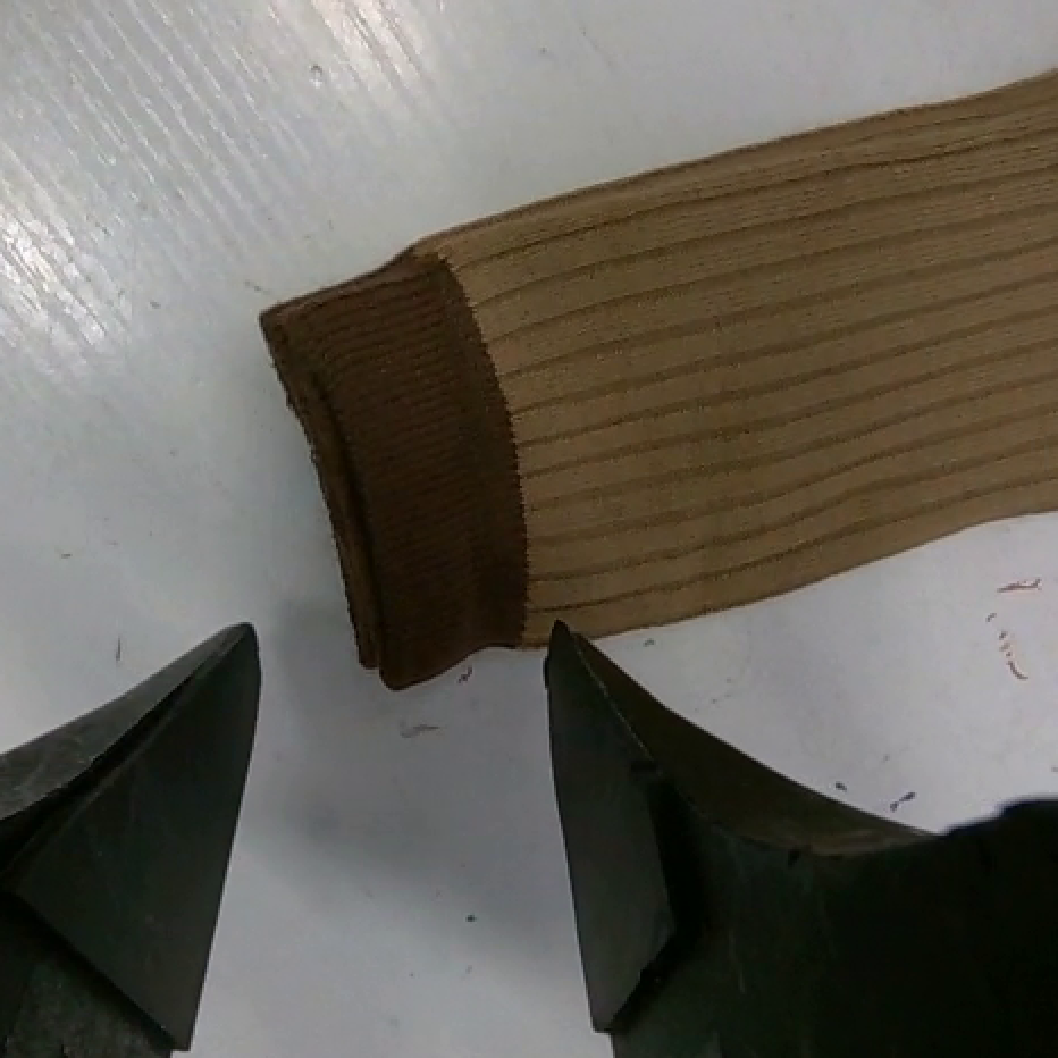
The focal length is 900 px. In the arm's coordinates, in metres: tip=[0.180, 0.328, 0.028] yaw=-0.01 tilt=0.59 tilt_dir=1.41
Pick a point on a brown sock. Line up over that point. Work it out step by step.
Brown sock: at (668, 396)
Spot straight below the gripper: (397, 630)
Offset right in the image ~ 0.049 m
Offset up in the image ~ 0.039 m
Image right, in the arm's axes = (cos(yaw), sin(yaw)) = (cos(-0.01), sin(-0.01)) = (1.000, -0.010)
Image up, in the arm's axes = (-sin(yaw), cos(yaw)) = (0.010, 1.000)
Move = offset right * image right + offset up * image up = 0.049 * (1.000, -0.010) + 0.039 * (0.010, 1.000) = (0.049, 0.039) m
New position = tip + move = (0.180, 0.328) + (0.049, 0.039) = (0.229, 0.367) m
Distance to move = sqrt(0.049**2 + 0.039**2) = 0.063 m
Lined up before moving (within 0.02 m)? 0.063 >= 0.02, so no
